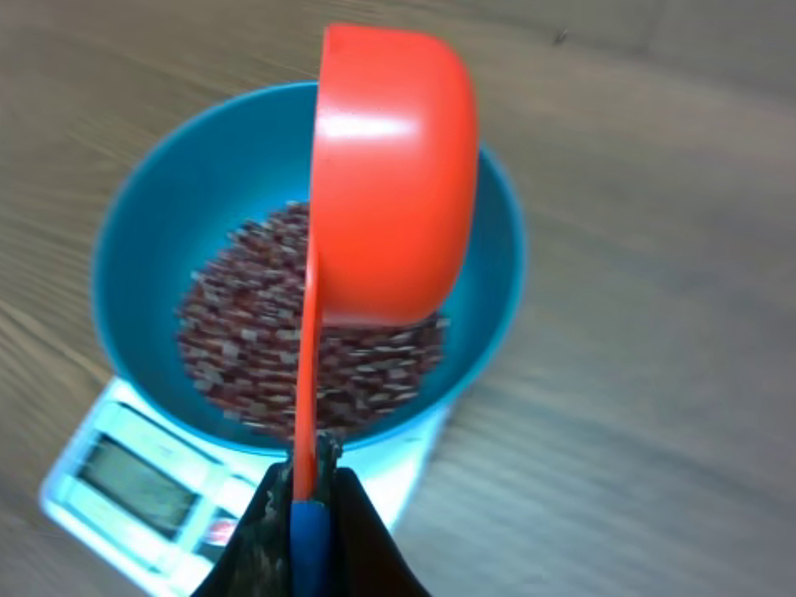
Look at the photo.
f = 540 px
(1) Relative to the gripper's current aim, how far over and up or down is the bowl at x=224, y=171?
Solution: 5.1cm left, 1.7cm up
(2) find the forward offset of the scale at x=148, y=488 from the fingertips along the approach axis
Solution: about 12.1cm
(3) What is the depth gap between the gripper fingertips and the bowl at x=224, y=171, along the approach direction only?
Solution: about 19.3cm
(4) With respect to the gripper, is the scale at x=148, y=488 located on the left or on the right?
Solution: left
